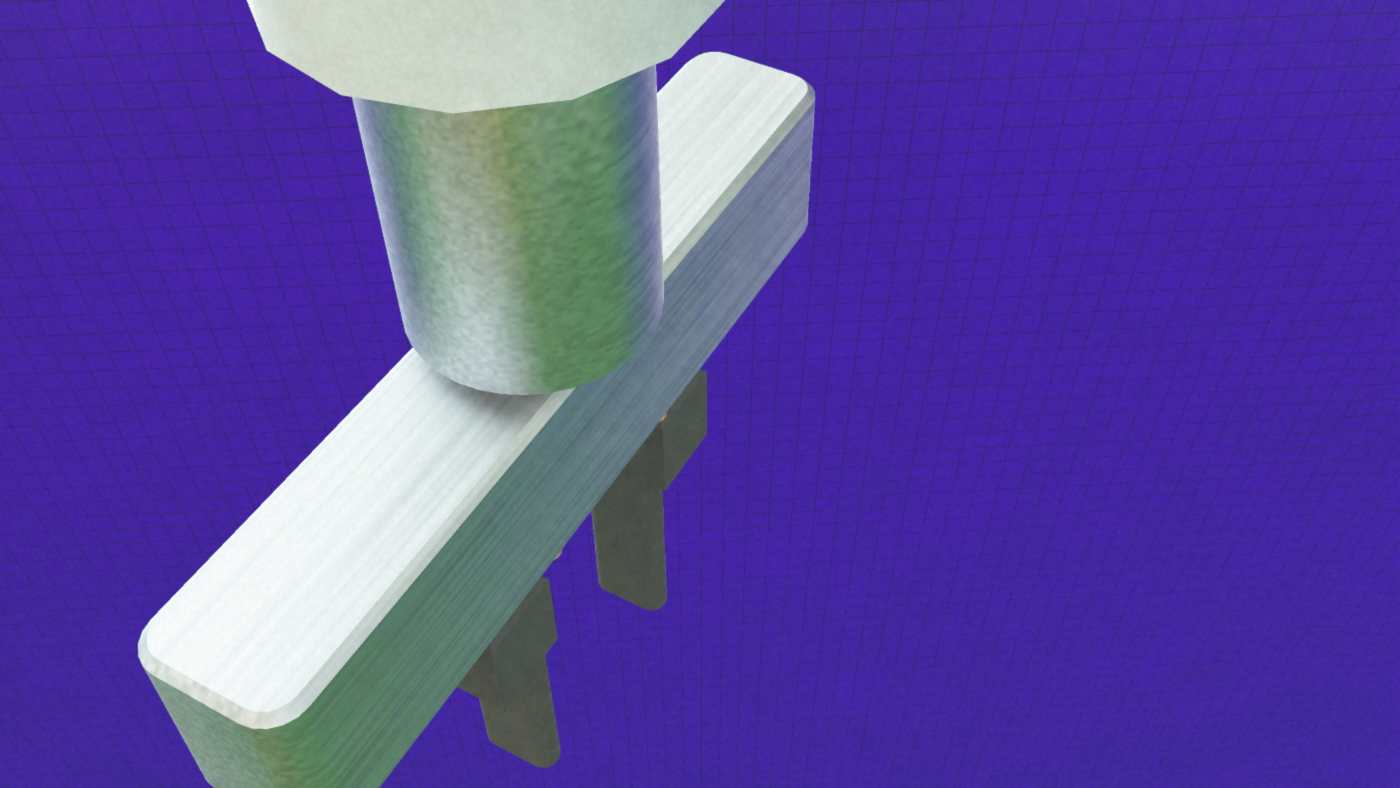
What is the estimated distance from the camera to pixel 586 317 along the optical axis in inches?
7.79

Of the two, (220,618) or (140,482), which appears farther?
(140,482)

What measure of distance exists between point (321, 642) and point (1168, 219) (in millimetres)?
433

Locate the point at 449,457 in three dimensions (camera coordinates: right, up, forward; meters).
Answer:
(-0.035, -0.009, 0.202)

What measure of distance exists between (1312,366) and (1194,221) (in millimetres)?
113

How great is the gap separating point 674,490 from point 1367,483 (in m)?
0.328

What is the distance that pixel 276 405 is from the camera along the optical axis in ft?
1.937

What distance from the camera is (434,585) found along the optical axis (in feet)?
0.641

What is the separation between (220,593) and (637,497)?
104mm

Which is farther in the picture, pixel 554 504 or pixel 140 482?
pixel 140 482

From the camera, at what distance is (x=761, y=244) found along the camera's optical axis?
0.262m

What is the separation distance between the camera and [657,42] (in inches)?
6.34

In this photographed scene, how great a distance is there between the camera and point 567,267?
19.0cm

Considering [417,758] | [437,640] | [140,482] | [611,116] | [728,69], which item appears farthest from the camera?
[417,758]

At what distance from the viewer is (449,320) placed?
0.649 feet

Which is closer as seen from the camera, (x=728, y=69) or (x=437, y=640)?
(x=437, y=640)

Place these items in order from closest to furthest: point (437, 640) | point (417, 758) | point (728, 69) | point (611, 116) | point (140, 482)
point (611, 116) → point (437, 640) → point (728, 69) → point (140, 482) → point (417, 758)

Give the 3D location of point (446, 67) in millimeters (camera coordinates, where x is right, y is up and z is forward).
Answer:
(-27, 35, 153)

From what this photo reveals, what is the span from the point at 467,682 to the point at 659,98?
0.108m

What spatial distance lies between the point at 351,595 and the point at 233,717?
0.021 metres

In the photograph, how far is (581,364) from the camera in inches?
8.03

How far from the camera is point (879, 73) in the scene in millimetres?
481

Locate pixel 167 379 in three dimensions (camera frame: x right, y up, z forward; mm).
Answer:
(-214, 6, 575)
